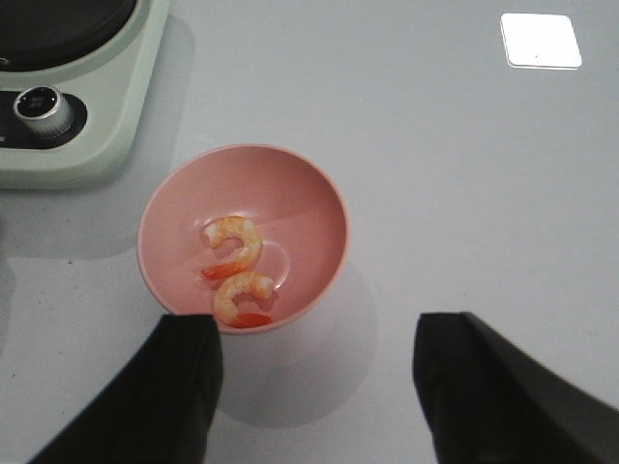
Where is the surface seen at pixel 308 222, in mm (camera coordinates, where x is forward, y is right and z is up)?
(342, 1, -2)

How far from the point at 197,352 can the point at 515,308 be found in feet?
0.98

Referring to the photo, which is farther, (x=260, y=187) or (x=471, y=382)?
(x=260, y=187)

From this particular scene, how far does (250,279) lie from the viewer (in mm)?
330

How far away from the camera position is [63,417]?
307 mm

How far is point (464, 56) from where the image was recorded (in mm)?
454

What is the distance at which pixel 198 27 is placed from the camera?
474 mm

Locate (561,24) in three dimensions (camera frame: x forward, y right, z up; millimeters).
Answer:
(473, 251, 193)

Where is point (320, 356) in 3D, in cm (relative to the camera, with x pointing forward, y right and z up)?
(32.4, 0.9, -9.2)

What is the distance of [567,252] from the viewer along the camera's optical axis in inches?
14.10

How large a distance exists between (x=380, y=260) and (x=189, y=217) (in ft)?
0.47

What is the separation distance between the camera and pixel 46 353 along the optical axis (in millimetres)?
325

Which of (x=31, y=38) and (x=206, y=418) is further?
(x=31, y=38)

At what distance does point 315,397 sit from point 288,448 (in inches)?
1.33

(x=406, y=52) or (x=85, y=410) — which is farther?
(x=406, y=52)

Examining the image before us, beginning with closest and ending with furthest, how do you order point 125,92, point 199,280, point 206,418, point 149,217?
1. point 206,418
2. point 149,217
3. point 199,280
4. point 125,92

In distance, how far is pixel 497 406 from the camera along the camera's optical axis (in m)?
0.08

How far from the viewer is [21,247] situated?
362 millimetres

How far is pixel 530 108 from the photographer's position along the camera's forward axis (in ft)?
1.39

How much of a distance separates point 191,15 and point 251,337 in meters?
0.33

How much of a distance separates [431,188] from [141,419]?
338 mm

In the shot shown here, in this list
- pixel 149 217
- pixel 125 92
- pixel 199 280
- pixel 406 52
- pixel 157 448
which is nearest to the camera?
pixel 157 448

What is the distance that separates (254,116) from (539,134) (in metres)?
0.24
